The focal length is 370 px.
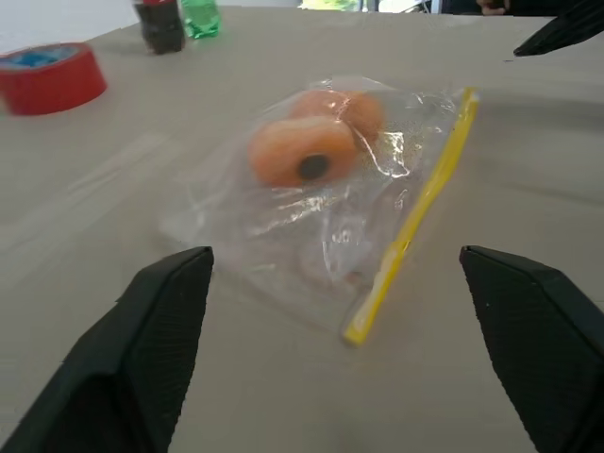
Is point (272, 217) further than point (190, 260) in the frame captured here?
Yes

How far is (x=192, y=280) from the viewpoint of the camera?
0.272 feet

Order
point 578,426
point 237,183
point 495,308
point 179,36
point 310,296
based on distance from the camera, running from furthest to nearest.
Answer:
point 179,36 > point 237,183 > point 310,296 > point 495,308 > point 578,426

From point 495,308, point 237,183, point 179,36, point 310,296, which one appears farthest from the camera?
point 179,36

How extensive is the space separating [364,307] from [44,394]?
0.139 metres

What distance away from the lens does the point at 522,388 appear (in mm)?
74

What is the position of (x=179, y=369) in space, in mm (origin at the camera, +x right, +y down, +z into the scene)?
(-24, 28, 73)

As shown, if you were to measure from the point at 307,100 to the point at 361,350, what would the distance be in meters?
0.201

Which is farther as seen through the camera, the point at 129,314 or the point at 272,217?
the point at 272,217

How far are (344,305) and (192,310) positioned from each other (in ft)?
0.349

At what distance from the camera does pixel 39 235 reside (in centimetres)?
24.9

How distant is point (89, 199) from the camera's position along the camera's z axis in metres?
0.276

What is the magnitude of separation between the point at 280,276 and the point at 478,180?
143 mm

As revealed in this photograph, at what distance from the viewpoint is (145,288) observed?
0.231ft

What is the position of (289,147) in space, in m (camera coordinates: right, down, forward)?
(-0.009, -0.052, 0.240)

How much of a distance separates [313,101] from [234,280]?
0.160 m

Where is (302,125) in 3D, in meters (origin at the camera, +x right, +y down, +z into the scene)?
(0.000, -0.069, 0.245)

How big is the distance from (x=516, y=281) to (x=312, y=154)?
18.0cm

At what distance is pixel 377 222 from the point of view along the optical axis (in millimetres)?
215

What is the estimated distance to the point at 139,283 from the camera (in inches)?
2.86

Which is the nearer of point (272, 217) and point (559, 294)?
point (559, 294)

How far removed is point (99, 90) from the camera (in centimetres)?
45.8

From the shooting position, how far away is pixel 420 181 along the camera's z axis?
240 millimetres
